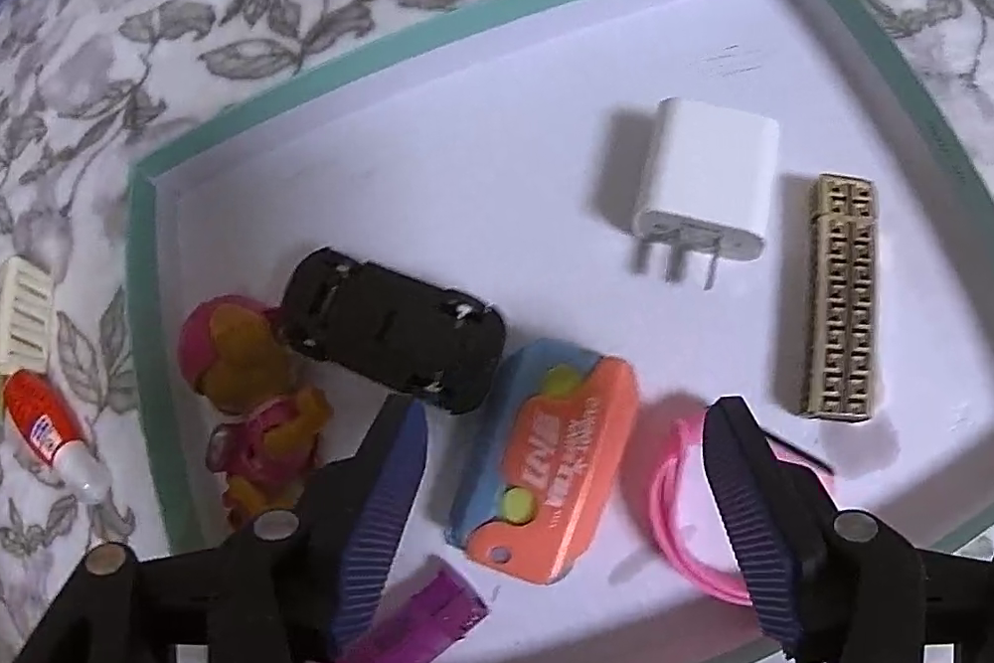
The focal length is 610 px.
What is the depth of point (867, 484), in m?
0.17
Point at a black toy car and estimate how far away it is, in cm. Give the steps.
Pixel: (428, 342)
Endpoints: (370, 379), (410, 276)
Apparent span = sqrt((410 - 370)^2 + (379 - 276)^2) = 110 px
True span: about 3.3 cm
Depth = focal length * true span / apparent span = 610 * 3.3 / 110 = 18.3 cm
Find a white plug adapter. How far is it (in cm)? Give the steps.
Pixel: (705, 194)
Endpoints: (694, 250), (726, 108)
Apparent span = sqrt((726 - 694)^2 + (250 - 108)^2) = 146 px
True span: about 4.7 cm
Depth = focal length * true span / apparent span = 610 * 4.7 / 146 = 19.6 cm
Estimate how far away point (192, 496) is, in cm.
17.3
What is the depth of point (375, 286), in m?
0.18
